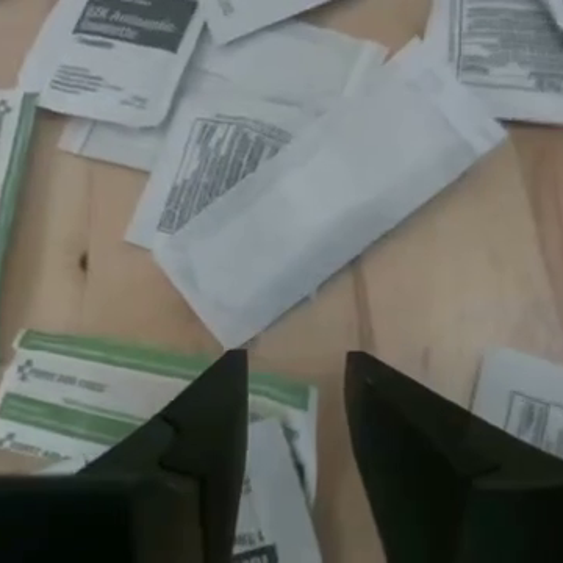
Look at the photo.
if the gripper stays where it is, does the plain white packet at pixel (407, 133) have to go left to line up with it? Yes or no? yes
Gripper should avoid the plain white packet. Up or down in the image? down
